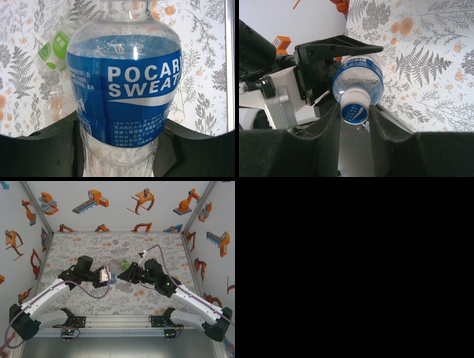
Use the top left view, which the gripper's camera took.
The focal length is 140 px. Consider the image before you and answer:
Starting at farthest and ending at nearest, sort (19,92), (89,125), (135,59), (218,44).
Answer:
1. (19,92)
2. (218,44)
3. (89,125)
4. (135,59)

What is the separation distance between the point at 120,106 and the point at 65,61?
0.307 m

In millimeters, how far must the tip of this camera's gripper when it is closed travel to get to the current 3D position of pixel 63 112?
256

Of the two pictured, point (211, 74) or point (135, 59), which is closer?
point (135, 59)

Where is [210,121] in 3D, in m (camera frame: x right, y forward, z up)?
(0.180, 0.272, -0.063)

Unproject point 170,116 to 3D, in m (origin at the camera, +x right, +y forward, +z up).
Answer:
(0.111, 0.293, -0.055)

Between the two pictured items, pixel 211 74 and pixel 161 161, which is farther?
pixel 211 74

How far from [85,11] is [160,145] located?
37.5 centimetres

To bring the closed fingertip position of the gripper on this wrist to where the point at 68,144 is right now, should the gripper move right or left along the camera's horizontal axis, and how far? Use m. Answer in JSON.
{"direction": "left", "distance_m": 0.030}

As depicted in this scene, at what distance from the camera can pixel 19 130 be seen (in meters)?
0.399

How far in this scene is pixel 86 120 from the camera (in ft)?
0.245

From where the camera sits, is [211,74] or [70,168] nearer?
[70,168]

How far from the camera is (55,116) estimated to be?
36.8 cm

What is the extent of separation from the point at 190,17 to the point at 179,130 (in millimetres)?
297

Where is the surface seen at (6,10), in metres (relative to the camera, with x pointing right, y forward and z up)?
(-0.342, 0.444, 0.242)

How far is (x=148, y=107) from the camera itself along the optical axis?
2.45 inches

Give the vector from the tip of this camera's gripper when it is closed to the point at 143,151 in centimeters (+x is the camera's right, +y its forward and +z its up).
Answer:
(1.4, -7.1, -1.5)

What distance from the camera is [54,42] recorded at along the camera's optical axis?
1.033 ft

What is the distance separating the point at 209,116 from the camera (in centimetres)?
27.3

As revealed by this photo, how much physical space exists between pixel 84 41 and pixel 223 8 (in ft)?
1.107

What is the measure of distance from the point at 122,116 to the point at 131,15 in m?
0.044

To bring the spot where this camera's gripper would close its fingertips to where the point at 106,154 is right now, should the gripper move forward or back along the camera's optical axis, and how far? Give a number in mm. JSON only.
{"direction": "back", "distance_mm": 71}

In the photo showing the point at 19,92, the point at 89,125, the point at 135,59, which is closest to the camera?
the point at 135,59

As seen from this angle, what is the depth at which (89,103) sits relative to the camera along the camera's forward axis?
0.216ft

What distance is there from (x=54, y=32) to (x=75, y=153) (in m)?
0.377

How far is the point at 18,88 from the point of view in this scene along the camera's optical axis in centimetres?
40.9

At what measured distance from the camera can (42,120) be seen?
0.380m
